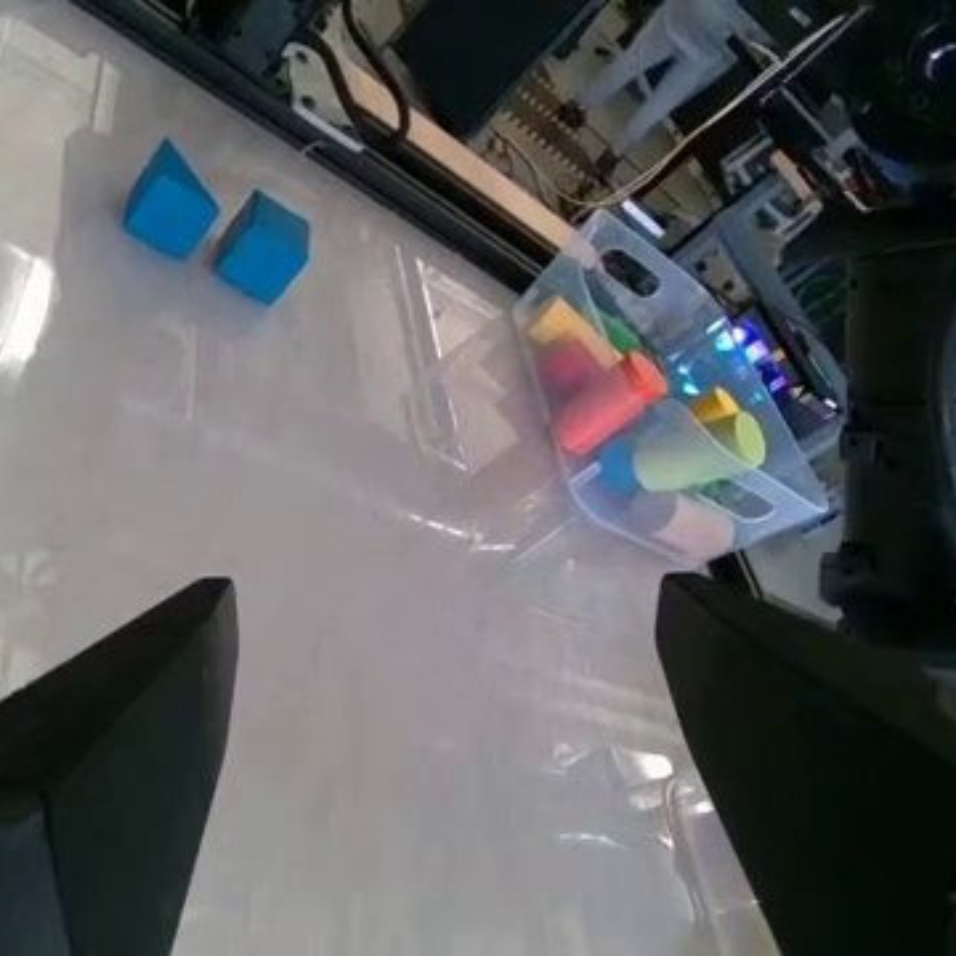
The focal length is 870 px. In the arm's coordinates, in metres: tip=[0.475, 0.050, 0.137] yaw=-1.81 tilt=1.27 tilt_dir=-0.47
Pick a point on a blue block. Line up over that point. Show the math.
Blue block: pixel (171, 203)
Spot straight below the gripper: (25, 942)
Offset right in the picture ~ -0.033 m, after correcting for the viewing angle (in raw pixels, the point is right of the landing spot)
Offset up in the picture ~ 0.254 m
Picture right, in the arm's axes = (cos(yaw), sin(yaw)) = (cos(-1.81), sin(-1.81)) = (-0.237, -0.972)
Picture up, in the arm's axes = (-sin(yaw), cos(yaw)) = (0.972, -0.237)
Move = offset right * picture right + offset up * picture up = -0.033 * (-0.237, -0.972) + 0.254 * (0.972, -0.237) = (0.255, -0.028) m
Target = tip + move = (0.475, 0.050) + (0.255, -0.028) = (0.730, 0.022) m
Length of the move = sqrt(0.255**2 + (-0.028)**2) = 0.257 m
Already lined up (within 0.02 m)? 0.257 >= 0.02, so no
